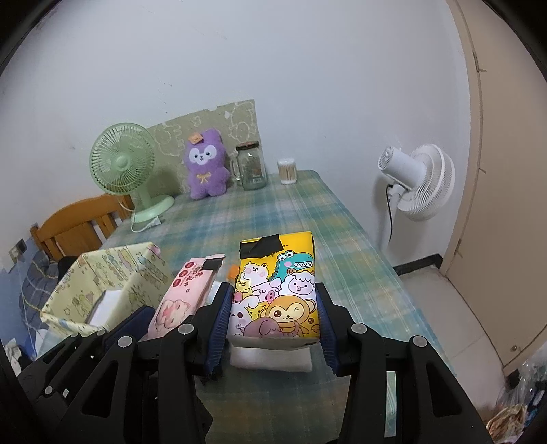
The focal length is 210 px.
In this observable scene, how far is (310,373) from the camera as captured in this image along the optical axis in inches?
7.20

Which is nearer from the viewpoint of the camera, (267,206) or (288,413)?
(288,413)

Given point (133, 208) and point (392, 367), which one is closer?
point (392, 367)

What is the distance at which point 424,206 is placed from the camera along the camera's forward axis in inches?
20.72

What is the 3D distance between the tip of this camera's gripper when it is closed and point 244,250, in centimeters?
3.5

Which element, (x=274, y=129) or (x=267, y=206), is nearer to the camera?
(x=267, y=206)

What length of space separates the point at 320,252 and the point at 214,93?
1.971ft

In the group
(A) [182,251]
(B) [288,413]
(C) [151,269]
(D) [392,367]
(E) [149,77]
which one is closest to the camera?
(D) [392,367]

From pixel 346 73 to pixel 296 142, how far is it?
32.6 cm

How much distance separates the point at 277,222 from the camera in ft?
1.456

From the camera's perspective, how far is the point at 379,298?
245 mm

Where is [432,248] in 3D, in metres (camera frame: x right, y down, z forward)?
(1.001, 0.084, 1.032)

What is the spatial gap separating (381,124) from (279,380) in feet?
2.759

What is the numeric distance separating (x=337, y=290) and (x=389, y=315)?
81 millimetres

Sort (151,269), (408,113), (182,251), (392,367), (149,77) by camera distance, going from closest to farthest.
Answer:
(392,367) < (151,269) < (182,251) < (149,77) < (408,113)

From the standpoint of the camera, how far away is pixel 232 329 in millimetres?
101

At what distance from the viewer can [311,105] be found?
603 mm

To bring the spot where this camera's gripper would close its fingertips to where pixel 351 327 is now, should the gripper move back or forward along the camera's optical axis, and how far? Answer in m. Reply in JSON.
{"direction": "back", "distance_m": 0.054}

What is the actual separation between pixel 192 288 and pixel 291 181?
0.535 m

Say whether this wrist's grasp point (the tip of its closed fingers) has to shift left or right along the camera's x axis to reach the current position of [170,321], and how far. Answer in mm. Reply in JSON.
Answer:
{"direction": "left", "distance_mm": 70}

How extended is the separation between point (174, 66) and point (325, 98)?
0.531m

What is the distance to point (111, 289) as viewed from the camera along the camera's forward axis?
1.016 feet

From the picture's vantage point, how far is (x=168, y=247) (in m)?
0.430

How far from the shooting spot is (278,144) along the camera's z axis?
673mm

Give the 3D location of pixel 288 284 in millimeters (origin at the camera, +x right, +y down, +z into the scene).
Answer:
(9, 27, 111)

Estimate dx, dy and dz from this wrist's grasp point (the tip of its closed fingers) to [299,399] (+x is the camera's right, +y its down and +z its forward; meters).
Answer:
(0.026, 0.125, 0.030)

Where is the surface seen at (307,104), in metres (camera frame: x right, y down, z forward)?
(0.119, -0.439, 0.602)
